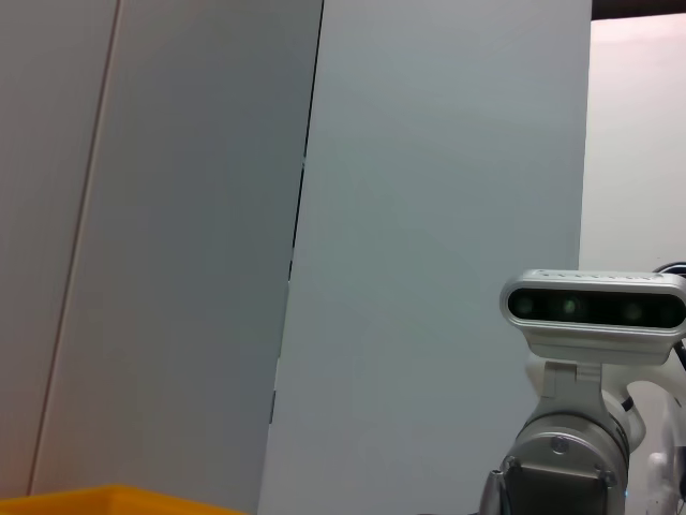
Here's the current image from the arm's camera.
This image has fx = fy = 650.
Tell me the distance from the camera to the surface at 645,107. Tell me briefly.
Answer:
277.4 cm from the camera.
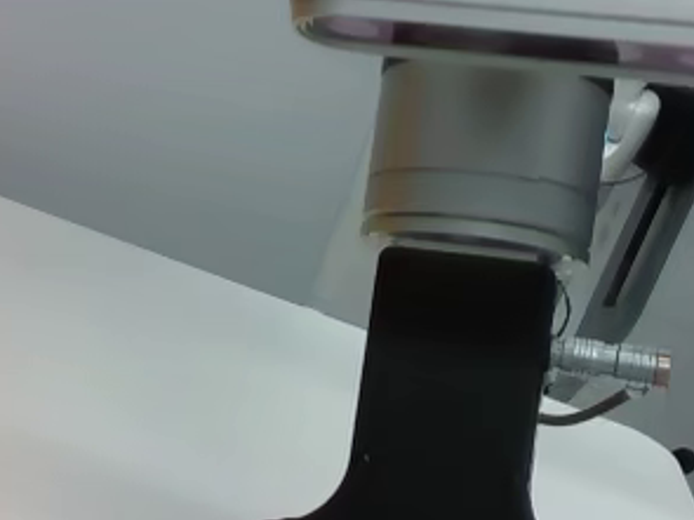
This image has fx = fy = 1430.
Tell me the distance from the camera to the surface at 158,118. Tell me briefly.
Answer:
86.7 cm from the camera.
